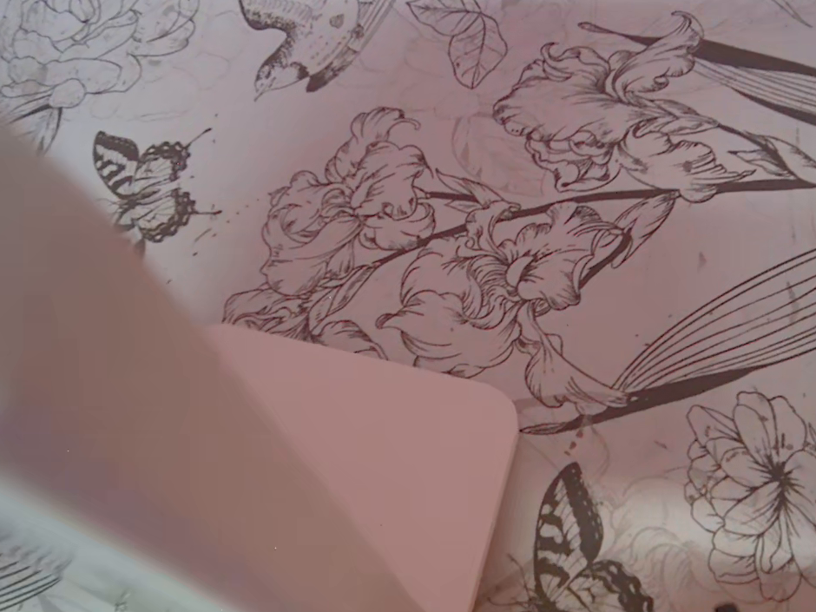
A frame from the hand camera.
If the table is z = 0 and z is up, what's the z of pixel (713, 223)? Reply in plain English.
Its height is 0.0 cm.
